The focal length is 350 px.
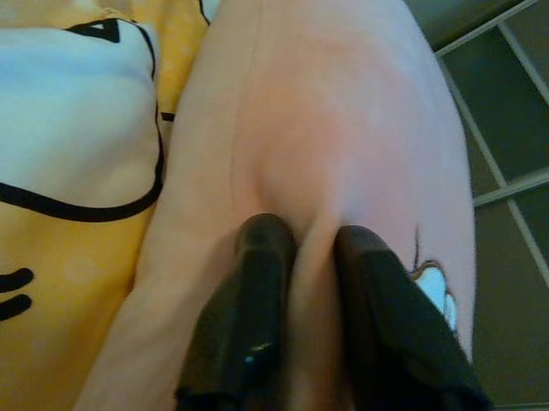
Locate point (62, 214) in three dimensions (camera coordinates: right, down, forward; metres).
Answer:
(-0.075, 0.003, 0.122)

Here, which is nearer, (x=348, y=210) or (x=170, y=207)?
(x=348, y=210)

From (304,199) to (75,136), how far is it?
0.08 m

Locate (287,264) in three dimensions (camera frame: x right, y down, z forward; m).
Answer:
(0.002, 0.013, 0.081)

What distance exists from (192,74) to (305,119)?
0.08 m

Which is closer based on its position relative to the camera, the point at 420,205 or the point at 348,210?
the point at 348,210

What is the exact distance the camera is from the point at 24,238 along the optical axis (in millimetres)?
113

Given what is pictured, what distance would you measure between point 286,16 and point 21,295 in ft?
0.49

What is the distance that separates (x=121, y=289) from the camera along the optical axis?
132 millimetres

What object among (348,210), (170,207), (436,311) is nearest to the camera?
(436,311)

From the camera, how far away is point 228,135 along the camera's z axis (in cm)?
13.2

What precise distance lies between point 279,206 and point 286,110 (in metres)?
0.04

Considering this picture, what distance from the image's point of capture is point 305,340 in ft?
0.24

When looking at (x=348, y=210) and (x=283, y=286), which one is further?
(x=348, y=210)

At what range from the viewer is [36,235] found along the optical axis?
0.385 feet

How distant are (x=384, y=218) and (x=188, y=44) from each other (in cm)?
15.4

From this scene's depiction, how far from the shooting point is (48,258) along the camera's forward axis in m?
0.12

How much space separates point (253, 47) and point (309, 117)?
53mm

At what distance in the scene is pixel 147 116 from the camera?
0.15 m

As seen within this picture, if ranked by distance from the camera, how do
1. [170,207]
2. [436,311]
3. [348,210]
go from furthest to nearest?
[170,207] → [348,210] → [436,311]

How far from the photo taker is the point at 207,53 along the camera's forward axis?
17.4 cm

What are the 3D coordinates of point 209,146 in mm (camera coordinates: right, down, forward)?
(-26, -23, 135)

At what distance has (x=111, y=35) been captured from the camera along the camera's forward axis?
15.6 cm
